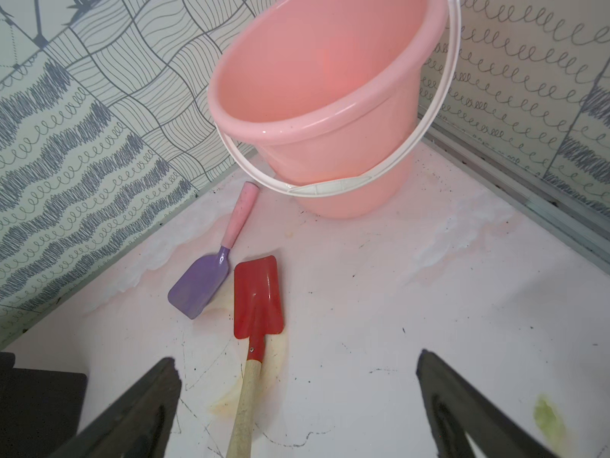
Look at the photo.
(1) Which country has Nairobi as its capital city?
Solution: Nairobi is the capital of Kenya.
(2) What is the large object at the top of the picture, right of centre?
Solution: A bucket
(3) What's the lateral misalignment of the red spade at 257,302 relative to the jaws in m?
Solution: left 0.050
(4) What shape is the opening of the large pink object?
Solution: Round
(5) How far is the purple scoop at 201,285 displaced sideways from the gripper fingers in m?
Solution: left 0.135
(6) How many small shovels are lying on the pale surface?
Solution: There are two small shovels.
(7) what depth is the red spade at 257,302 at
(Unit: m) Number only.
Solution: 0.321
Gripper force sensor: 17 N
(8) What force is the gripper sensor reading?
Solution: The gripper force sensor reads 17 N.
